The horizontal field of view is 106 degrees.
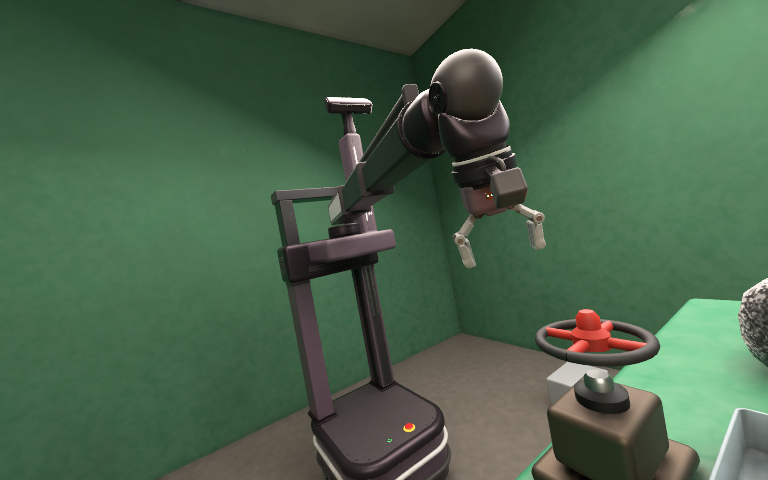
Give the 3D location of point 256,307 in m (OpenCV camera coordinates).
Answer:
(-0.821, 0.434, 1.886)

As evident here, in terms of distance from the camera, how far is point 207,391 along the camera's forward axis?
1707 millimetres

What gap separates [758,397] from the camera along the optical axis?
35.3 cm

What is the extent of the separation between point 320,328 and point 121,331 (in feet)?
3.57

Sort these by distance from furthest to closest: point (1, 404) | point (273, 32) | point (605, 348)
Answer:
point (273, 32) > point (1, 404) > point (605, 348)

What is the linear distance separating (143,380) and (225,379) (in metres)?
0.40

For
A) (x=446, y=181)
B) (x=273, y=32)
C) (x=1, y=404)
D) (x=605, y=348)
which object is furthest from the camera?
(x=446, y=181)

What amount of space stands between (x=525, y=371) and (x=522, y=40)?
2.19m

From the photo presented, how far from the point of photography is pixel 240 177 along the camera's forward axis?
74.88 inches

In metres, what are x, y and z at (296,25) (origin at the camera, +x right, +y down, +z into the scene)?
(-0.647, -1.585, 2.165)

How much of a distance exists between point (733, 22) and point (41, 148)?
317.2cm

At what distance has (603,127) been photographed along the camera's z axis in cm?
164.5

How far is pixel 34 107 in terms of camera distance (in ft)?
4.70

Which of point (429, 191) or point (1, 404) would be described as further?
point (429, 191)

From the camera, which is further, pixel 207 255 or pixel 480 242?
pixel 480 242

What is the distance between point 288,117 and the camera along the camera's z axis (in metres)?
2.11

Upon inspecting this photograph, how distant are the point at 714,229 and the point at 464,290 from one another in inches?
64.74

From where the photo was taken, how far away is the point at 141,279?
159.2cm

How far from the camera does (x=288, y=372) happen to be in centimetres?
195.6

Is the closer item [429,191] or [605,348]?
[605,348]

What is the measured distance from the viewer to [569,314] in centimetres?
196.0

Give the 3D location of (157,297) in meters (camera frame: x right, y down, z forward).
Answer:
(-1.253, 0.318, 1.621)

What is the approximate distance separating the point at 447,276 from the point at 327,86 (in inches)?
76.50
